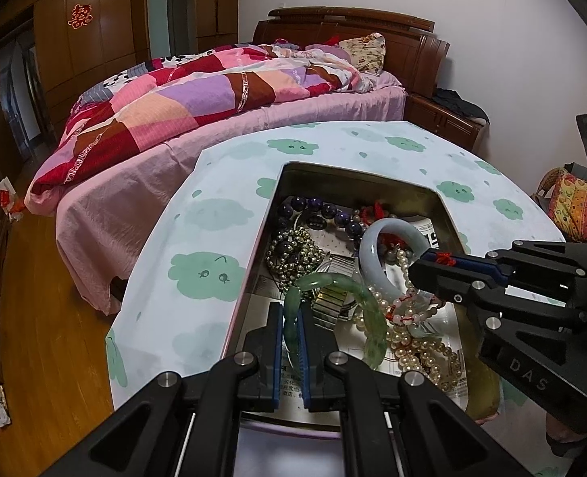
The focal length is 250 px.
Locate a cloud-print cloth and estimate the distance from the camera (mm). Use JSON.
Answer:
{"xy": [204, 274], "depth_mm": 167}

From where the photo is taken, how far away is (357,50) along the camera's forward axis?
1.302 meters

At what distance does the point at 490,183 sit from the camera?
30.5 cm

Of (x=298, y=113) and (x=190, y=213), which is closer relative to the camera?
(x=190, y=213)

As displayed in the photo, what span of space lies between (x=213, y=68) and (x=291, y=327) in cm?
113.2

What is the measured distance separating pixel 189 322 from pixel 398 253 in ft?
0.527

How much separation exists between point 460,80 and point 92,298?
2332 millimetres

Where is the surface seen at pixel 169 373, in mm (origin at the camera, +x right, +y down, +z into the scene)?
(-40, 43, 63)

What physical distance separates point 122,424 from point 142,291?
0.148 m

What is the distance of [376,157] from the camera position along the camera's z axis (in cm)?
31.1

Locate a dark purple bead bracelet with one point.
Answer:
(325, 211)

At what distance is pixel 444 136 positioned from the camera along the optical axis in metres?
1.238

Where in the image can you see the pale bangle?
[372,250]

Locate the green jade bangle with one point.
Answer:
[365, 314]

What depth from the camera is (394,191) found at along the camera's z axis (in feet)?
0.689

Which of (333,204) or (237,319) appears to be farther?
(333,204)

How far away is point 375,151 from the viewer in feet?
1.055

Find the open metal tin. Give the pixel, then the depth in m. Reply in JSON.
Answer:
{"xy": [364, 178], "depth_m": 0.207}

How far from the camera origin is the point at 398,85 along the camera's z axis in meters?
1.325

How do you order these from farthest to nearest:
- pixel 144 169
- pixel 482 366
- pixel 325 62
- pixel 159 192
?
pixel 325 62 > pixel 159 192 > pixel 144 169 > pixel 482 366

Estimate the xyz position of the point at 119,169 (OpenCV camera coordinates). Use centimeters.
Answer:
(-47.3, -19.4, 53.8)

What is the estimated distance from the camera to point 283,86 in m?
0.875
